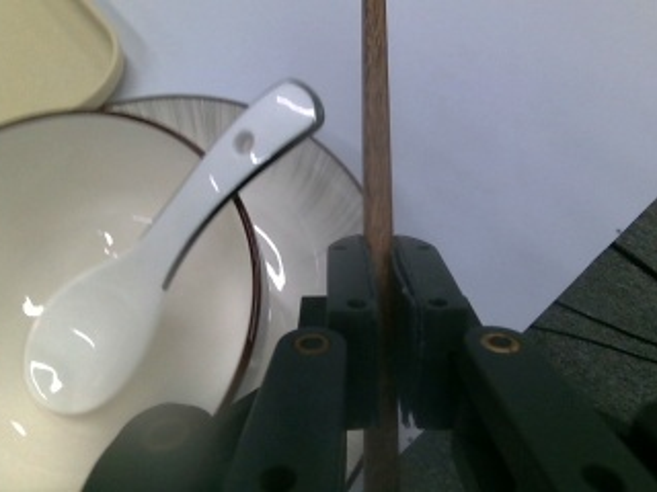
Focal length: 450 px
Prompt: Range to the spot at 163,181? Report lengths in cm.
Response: 14.0 cm.

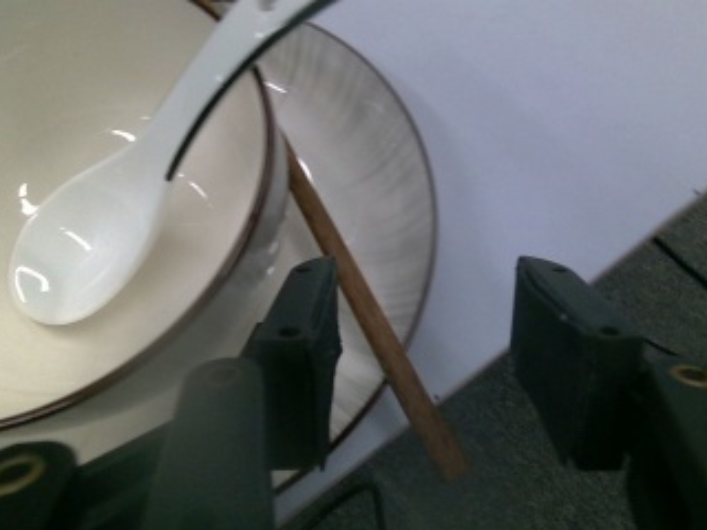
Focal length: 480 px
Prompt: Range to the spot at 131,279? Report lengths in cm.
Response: 15.4 cm.

